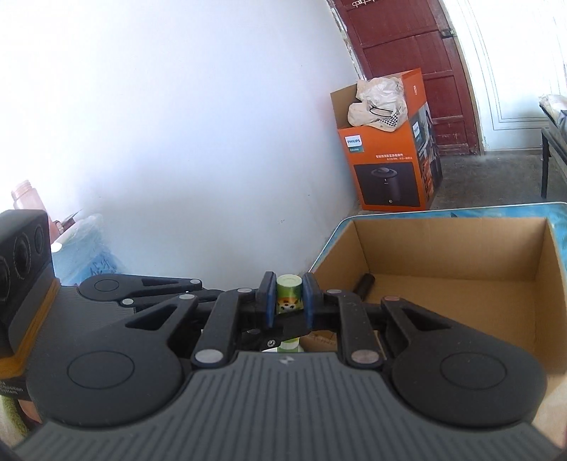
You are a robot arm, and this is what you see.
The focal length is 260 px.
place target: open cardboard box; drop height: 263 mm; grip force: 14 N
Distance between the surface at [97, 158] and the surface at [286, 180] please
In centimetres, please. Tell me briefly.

Just about 82.1 cm.

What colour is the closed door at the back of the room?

The door is dark red.

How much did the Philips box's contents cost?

Can't tell from the photo.

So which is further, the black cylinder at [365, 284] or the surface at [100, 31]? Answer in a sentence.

The more distant is the surface at [100, 31].

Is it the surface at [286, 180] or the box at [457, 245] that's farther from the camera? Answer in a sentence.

I think the surface at [286, 180].

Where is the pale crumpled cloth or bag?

On top of the Philips box.

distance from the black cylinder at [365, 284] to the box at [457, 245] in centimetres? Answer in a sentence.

I'd say 16.3 cm.

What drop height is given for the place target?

The drop height given is 263 mm.

